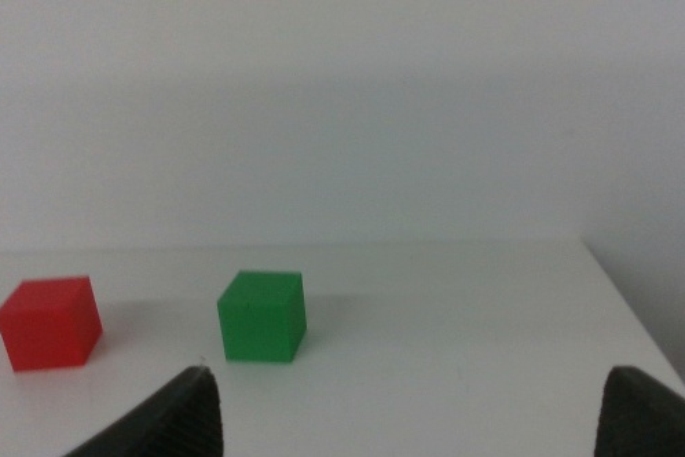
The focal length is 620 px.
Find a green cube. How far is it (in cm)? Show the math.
Pixel: (263, 315)
Edge pixels: (262, 271), (262, 362)
Apparent size = 362 − 271 = 91 px
True size ≈ 7.0 cm
Depth = focal length × true size ÷ apparent size = 620 × 7.0 ÷ 91 = 47.7 cm
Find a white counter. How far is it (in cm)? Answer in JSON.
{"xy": [460, 346], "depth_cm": 47.3}
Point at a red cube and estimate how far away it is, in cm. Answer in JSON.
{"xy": [48, 324], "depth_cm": 45.0}
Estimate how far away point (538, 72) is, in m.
0.58
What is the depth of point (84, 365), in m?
0.47
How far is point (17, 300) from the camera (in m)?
0.46
